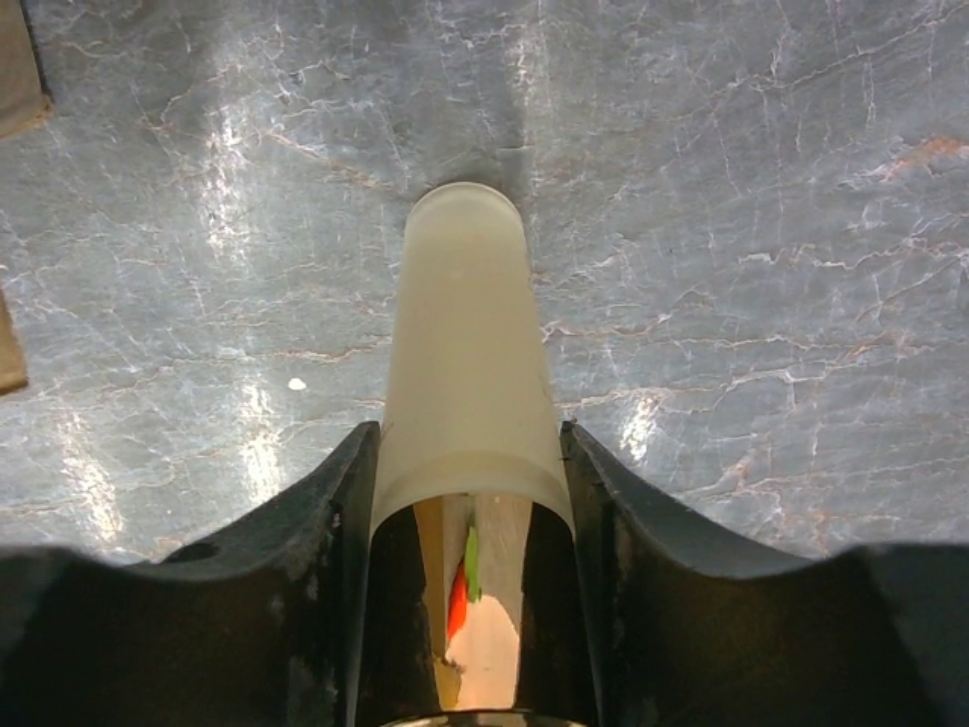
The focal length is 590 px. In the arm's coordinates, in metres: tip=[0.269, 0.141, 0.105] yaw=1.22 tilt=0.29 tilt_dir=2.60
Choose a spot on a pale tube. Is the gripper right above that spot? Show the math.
Pale tube: at (470, 415)
Going straight down, the gripper lands at: (459, 273)
Error right in the picture ≈ -0.002 m
Error up in the picture ≈ 0.022 m, after correcting for the viewing angle (in raw pixels, the point is below the landing spot)
Picture right, in the arm's axes = (cos(yaw), sin(yaw)) = (cos(1.22), sin(1.22)) = (0.344, 0.939)
Picture up, in the arm's axes = (-sin(yaw), cos(yaw)) = (-0.939, 0.344)
Move = error right × picture right + error up × picture up = -0.002 × (0.344, 0.939) + 0.022 × (-0.939, 0.344) = (-0.021, 0.006) m
New position = tip + move = (0.269, 0.141) + (-0.021, 0.006) = (0.248, 0.147) m
Distance to move = √((-0.021)² + 0.006²) = 0.022 m
Lined up (within 0.02 m)? 0.022 ≥ 0.02, so no
